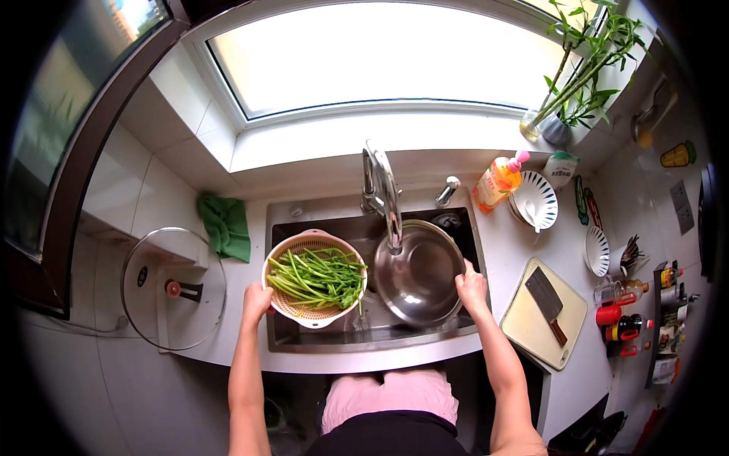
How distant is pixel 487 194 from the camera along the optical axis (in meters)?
0.603

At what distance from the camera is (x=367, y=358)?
0.544m

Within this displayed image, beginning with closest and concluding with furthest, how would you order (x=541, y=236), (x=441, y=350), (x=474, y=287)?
(x=474, y=287) → (x=441, y=350) → (x=541, y=236)

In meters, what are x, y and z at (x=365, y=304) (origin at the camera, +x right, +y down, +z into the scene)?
(0.019, 0.283, 0.794)

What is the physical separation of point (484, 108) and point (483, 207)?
1.070ft

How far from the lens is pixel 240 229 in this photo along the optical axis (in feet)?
2.271

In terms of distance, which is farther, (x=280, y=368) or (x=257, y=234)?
(x=257, y=234)

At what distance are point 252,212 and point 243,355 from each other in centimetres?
45.6

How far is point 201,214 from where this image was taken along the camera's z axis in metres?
0.637

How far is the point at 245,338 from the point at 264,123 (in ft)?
1.894

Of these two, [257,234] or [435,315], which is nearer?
[435,315]

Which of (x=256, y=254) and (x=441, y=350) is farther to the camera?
(x=256, y=254)

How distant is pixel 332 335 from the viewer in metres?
0.753

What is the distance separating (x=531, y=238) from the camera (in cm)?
62.7

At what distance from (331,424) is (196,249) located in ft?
2.037

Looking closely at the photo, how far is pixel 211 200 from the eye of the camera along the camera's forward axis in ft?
2.114

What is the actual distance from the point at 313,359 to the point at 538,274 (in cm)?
73.3

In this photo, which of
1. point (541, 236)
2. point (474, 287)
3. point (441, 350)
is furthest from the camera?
point (541, 236)

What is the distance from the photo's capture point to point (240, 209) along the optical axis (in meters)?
0.705

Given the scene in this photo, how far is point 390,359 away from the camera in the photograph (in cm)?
54.4

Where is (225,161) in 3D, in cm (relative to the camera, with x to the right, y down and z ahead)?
(-38.5, -18.0, 57.5)

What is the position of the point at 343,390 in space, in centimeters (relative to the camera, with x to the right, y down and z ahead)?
(-4.2, 41.7, 47.9)

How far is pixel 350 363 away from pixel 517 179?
0.676 m
